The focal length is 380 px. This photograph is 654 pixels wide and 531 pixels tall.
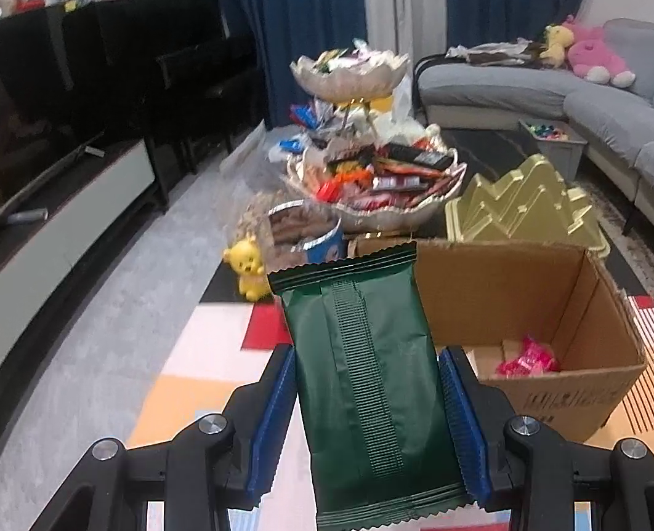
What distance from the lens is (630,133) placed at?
1.00 m

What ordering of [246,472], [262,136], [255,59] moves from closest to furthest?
[246,472], [262,136], [255,59]

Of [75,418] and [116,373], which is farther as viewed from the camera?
[116,373]

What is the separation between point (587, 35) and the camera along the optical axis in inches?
67.48

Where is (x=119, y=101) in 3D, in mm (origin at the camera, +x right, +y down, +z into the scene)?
(-998, -751, 1468)

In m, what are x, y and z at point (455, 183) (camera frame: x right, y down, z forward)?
(0.187, -0.121, 0.524)

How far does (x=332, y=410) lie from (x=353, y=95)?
0.53 m

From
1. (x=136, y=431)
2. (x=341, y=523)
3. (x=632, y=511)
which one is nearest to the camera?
(x=632, y=511)

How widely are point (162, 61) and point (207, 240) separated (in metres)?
0.81

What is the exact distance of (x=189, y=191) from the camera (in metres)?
1.93

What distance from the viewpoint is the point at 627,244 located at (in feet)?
3.58

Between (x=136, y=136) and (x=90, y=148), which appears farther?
(x=136, y=136)

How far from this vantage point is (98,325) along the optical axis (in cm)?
116.4

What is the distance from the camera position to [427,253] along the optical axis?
34.1cm

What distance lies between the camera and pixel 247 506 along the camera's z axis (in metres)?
0.07

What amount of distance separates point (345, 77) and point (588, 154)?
147.9cm

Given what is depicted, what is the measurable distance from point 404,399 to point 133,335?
3.965 feet

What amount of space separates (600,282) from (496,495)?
0.30 m

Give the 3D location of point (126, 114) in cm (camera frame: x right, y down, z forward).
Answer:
(-96.6, -69.9, 150.9)

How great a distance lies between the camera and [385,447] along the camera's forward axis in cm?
10.4

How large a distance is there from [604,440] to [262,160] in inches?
25.52

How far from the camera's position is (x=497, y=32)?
206.2 cm

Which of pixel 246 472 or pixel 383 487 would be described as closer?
pixel 246 472
